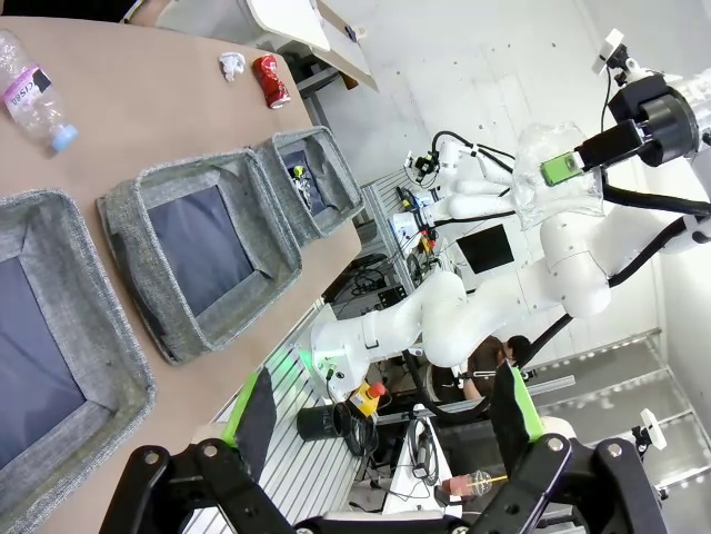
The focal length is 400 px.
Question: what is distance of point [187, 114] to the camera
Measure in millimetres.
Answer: It's about 591 mm away.

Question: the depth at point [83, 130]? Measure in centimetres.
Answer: Looks like 39.6 cm.

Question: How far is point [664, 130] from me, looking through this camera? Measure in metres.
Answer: I'd say 0.294 m.

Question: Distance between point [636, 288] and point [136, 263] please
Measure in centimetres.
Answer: Around 394.4 cm.

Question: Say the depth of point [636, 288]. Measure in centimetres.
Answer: I'd estimate 314.1 cm.

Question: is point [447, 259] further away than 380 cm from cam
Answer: nope

